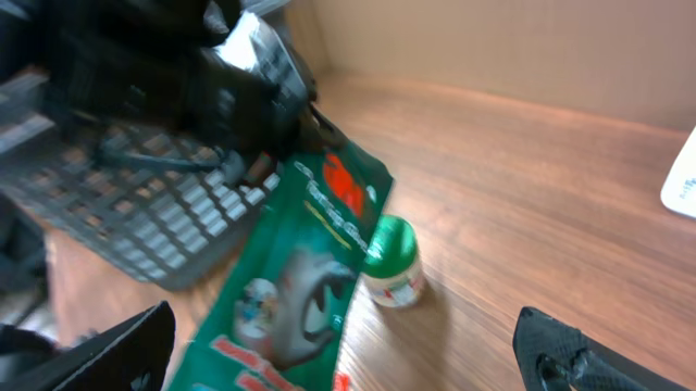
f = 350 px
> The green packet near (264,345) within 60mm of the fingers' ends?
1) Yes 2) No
2)
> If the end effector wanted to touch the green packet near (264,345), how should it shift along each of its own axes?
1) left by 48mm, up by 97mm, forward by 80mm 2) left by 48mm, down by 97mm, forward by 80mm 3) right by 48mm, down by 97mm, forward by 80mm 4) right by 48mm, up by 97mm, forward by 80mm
2)
